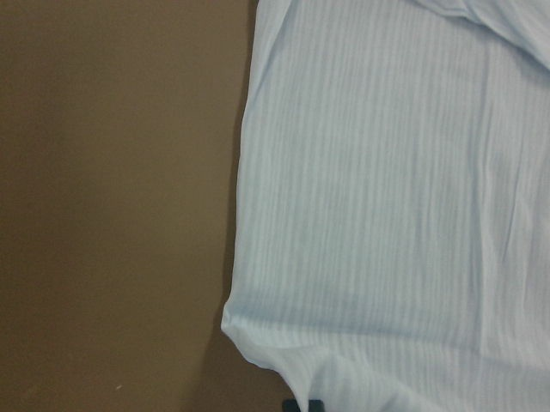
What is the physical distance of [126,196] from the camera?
0.709 feet

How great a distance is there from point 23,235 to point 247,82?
5.76 inches

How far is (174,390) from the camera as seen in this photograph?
0.685ft

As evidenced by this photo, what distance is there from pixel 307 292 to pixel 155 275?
8.3 centimetres

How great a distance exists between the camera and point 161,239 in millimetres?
216

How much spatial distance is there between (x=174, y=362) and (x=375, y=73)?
0.660 feet

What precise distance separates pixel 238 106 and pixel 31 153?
11.4cm

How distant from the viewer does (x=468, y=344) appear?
229 millimetres

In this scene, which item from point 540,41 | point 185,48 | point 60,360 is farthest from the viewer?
point 540,41

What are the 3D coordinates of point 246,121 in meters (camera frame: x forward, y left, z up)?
(0.226, 0.016, 0.049)

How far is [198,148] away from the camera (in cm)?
22.4

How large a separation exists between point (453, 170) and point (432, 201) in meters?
0.024

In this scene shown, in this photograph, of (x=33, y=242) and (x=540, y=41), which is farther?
(x=540, y=41)

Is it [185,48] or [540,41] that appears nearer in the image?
[185,48]

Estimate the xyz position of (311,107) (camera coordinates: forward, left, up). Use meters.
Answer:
(0.234, -0.021, 0.059)

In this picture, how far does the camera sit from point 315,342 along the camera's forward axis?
8.63 inches

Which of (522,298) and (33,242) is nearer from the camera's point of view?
(33,242)

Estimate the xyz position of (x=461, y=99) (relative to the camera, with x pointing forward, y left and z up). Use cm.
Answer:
(24.6, -11.5, 6.7)

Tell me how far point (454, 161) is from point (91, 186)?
0.685ft

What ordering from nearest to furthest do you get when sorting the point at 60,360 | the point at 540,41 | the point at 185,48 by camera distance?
the point at 60,360 → the point at 185,48 → the point at 540,41

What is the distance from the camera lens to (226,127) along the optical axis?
0.227 meters

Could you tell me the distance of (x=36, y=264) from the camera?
20.7cm

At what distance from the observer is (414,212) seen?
9.23 inches
